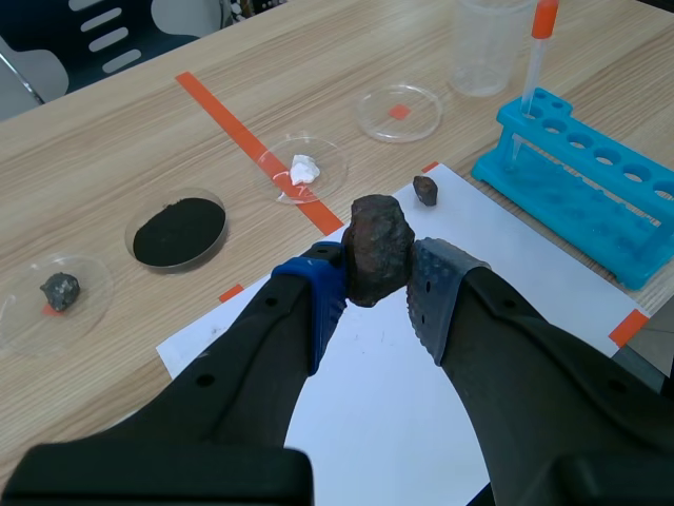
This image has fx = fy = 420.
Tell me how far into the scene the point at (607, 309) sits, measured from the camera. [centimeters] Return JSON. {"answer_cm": 30.1}
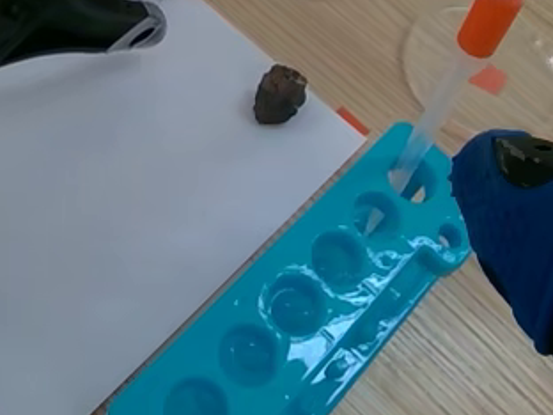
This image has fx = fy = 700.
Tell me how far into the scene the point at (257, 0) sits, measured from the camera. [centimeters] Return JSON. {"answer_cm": 36.4}
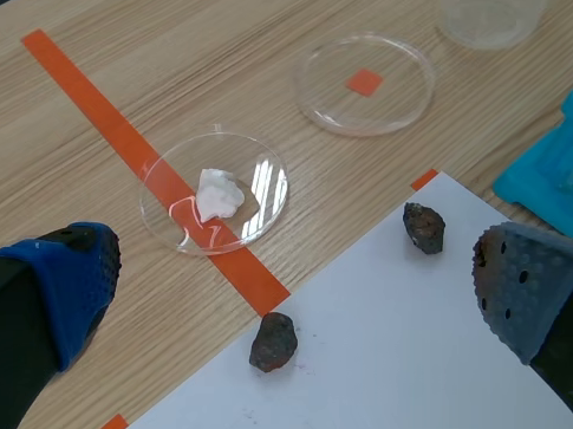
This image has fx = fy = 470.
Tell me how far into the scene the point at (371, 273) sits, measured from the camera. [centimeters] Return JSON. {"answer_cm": 24.5}
